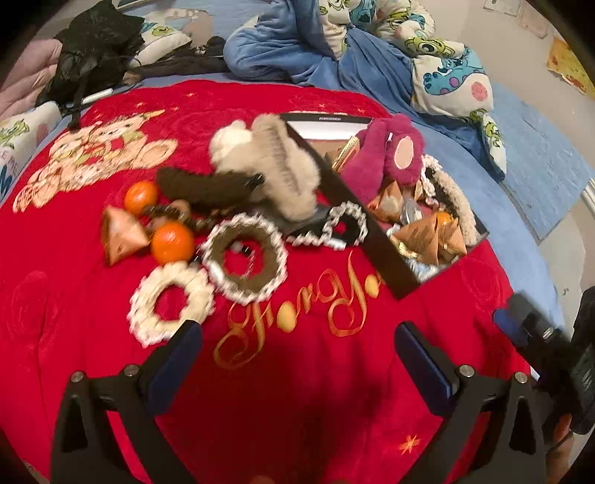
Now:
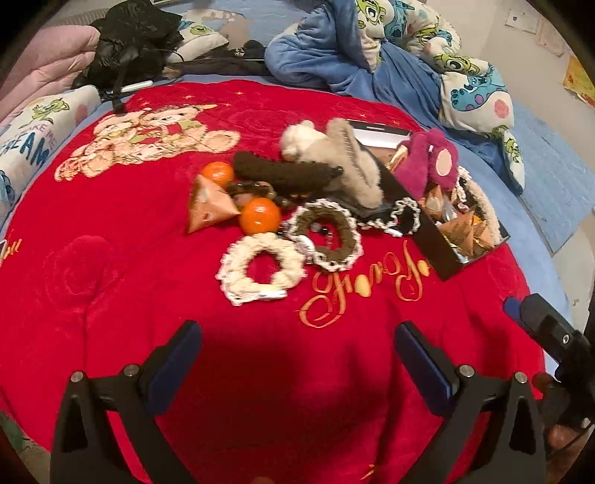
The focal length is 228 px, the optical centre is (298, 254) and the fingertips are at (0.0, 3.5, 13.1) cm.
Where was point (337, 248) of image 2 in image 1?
[256, 273]
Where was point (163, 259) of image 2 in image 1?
[89, 295]
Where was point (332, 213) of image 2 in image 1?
[253, 231]
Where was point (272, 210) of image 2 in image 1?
[180, 235]
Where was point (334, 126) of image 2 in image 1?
[260, 124]
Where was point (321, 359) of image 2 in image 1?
[234, 404]
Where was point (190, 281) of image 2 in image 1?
[109, 319]
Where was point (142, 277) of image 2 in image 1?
[74, 314]
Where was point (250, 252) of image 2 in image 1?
[157, 287]
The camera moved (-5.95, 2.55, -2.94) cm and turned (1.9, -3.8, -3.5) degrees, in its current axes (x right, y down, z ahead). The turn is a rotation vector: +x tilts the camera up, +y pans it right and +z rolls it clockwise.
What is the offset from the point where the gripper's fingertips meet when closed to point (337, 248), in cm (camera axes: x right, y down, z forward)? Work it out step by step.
Same point in image 1: (256, 273)
Lens distortion: small
Without the rotation = (256, 273) rotated by (-1.9, 3.8, 3.5) degrees = (270, 278)
Shift in x = 270 - 337 = -67 px
Pixels from centre = 270 - 298 = -28 px
Depth = (focal length * move right - pixels from centre * move ahead) / shift = (228 * (-5.95) - (-28) * (-2.94)) / (-67) = (-1356.6 - 82.32) / (-67) = -1438.92 / (-67) = 21.5 cm
Right of the camera = (x - centre x) * depth / focal length = (337 - 298) * 21.5 / 228 = 3.7 cm
Down from the camera = (y - centre y) * depth / focal length = (248 - 254) * 21.5 / 228 = -0.6 cm
From the fingertips = (right, down, depth) - fingertips = (3.7, -0.6, 21.5) - (0.0, 3.5, 13.1) = (3.7, -4.1, 8.4) cm
If I closed now, would that point be between the fingertips? no
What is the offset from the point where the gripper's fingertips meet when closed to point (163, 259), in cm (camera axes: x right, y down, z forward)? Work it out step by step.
Same point in image 1: (89, 295)
Lens distortion: too large to triangulate
Depth by eye: about 17.8 cm
Right of the camera: about -12.0 cm
Down from the camera: about 0.4 cm
From the fingertips = (right, down, depth) - fingertips = (-12.0, 0.4, 17.8) - (0.0, 3.5, 13.1) = (-12.0, -3.1, 4.7) cm
If I closed now, would that point be between the fingertips? no
